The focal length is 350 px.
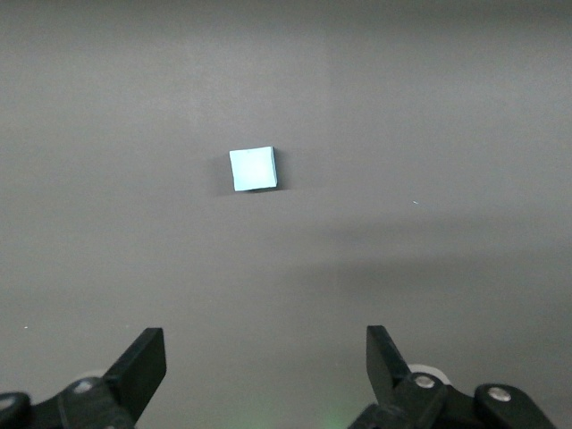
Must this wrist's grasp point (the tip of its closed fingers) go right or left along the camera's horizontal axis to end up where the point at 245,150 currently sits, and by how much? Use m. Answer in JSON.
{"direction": "left", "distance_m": 0.053}

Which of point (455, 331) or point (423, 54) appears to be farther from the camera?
point (455, 331)

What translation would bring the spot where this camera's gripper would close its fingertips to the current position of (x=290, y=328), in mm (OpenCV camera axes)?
(14, 136, 459)

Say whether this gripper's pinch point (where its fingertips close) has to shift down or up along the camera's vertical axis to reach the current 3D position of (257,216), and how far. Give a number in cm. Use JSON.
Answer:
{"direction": "up", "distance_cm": 6.5}

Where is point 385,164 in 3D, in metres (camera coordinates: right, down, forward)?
(0.157, -0.088, 0.561)

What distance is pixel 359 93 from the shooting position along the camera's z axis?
1.767 ft

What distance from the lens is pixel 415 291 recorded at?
607mm

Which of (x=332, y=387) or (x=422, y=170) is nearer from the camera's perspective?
(x=422, y=170)

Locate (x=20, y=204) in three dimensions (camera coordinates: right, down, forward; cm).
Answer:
(-45.3, -2.4, 57.9)

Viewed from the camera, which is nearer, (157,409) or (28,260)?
(28,260)

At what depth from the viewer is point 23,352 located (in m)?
0.637

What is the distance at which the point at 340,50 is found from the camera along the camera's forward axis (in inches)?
20.70

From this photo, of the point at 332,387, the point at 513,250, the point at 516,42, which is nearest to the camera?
the point at 516,42

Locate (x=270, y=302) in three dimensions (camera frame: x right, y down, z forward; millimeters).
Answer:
(-33, 149, 613)

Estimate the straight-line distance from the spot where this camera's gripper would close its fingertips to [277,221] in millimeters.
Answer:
422

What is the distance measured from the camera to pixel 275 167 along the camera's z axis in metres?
0.564

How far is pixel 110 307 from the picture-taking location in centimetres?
61.7

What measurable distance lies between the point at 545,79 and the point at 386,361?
2.004 ft

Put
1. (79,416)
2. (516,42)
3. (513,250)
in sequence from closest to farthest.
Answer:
(79,416)
(516,42)
(513,250)

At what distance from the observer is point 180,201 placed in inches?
22.71

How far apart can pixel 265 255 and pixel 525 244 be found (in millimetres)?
444

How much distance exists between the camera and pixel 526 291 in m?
0.606

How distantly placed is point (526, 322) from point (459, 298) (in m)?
0.133

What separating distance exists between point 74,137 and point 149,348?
0.543 m

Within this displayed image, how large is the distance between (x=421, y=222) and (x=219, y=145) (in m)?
0.358

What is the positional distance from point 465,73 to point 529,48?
0.329 feet

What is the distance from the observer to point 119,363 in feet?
0.396
